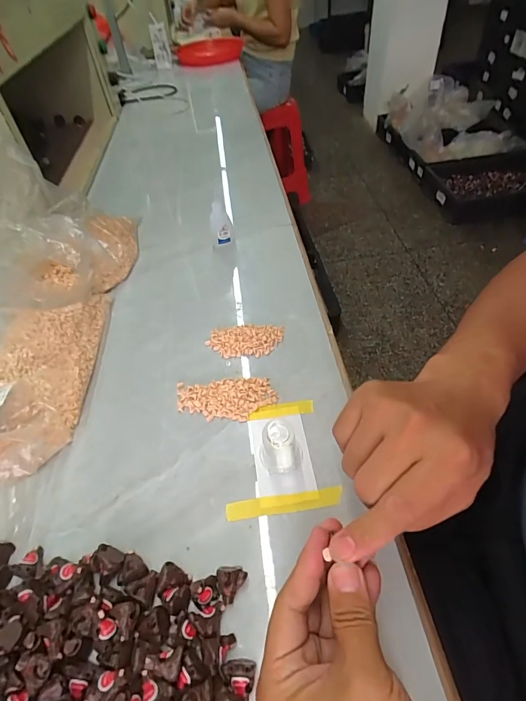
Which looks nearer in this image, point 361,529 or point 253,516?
point 361,529

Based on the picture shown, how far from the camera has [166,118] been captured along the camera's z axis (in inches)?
41.57

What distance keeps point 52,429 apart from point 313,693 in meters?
0.303

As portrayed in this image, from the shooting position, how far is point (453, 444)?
21.6 centimetres

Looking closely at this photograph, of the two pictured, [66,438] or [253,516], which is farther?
[66,438]

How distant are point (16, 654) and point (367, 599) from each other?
0.782 feet

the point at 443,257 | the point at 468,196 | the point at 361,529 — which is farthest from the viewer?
the point at 468,196

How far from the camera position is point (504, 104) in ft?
7.024

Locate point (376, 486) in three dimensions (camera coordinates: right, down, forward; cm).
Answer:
(6.9, 8.3, 23.2)

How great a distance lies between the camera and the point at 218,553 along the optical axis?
0.301 metres

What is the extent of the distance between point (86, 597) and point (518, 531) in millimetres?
372

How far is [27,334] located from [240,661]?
15.84 inches

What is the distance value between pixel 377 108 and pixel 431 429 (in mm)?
2486

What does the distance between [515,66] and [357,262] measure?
1596 mm

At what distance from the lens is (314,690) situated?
19.6cm

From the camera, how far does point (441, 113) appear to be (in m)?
1.963

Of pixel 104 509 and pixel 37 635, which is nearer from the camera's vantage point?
pixel 37 635

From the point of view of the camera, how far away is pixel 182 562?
298mm

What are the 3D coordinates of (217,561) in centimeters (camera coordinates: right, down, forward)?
(-3.5, 16.3, 29.7)

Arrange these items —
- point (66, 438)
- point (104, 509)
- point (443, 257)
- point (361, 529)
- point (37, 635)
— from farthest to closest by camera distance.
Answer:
point (443, 257) → point (66, 438) → point (104, 509) → point (37, 635) → point (361, 529)

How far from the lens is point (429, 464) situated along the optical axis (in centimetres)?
21.7

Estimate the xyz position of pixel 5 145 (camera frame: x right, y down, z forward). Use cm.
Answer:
(-33.3, -26.4, 49.3)

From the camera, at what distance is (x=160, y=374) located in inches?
17.08
